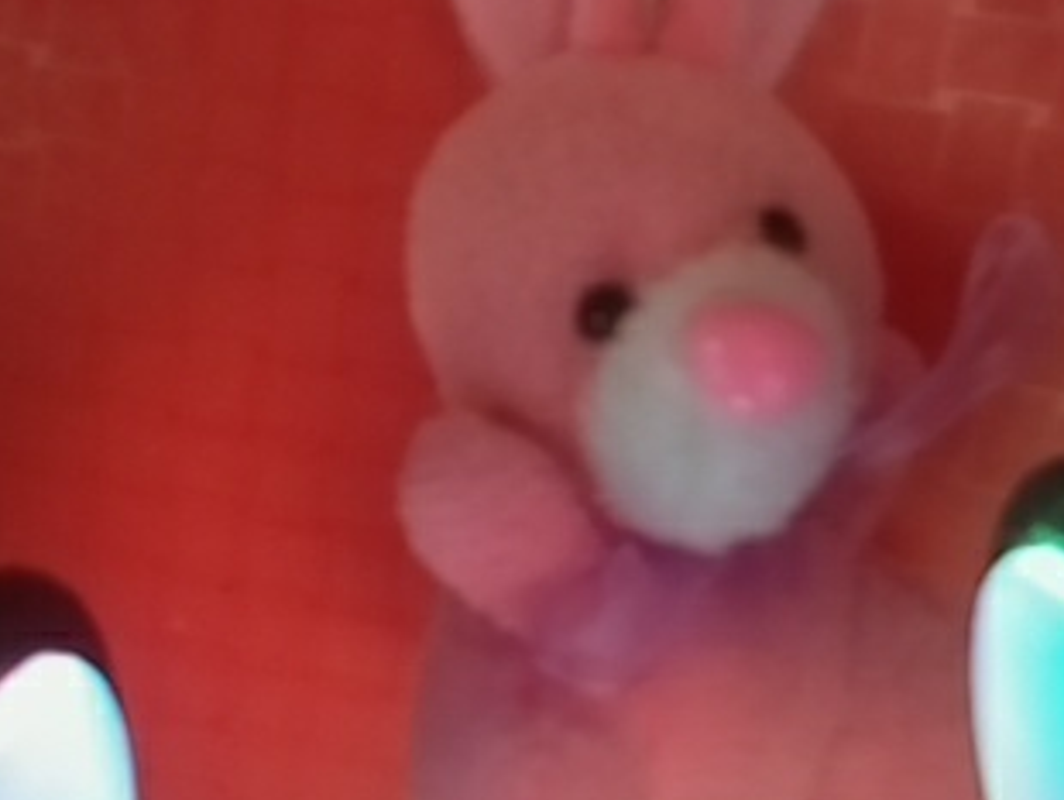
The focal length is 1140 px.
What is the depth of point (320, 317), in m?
0.102
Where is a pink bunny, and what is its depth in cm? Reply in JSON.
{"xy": [674, 430], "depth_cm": 6.5}
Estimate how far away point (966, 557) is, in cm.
10.1
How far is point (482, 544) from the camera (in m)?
0.069
